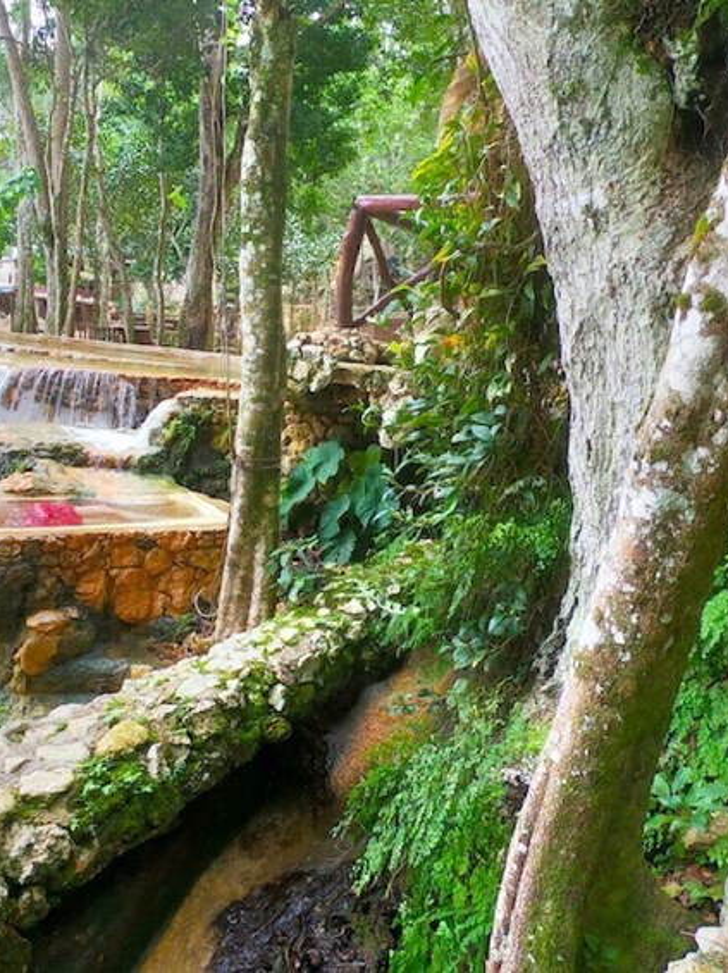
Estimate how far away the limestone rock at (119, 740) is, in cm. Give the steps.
Endpoints: (95, 755), (144, 725)
Actual size ≈ 23.7 cm
Size in the image = sqrt((144 - 95)^2 + (755 - 725)^2) = 57 px
Focal length ≈ 730 px
Depth = focal length * actual size / size in the image = 730 * 23.7 / 57 = 303.5 cm
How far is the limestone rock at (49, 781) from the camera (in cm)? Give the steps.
Endpoints: (18, 786), (74, 780)
Actual size ≈ 21.8 cm
Size in the image = sqrt((74 - 18)^2 + (786 - 780)^2) = 56 px
Depth = focal length * actual size / size in the image = 730 * 21.8 / 56 = 284.2 cm
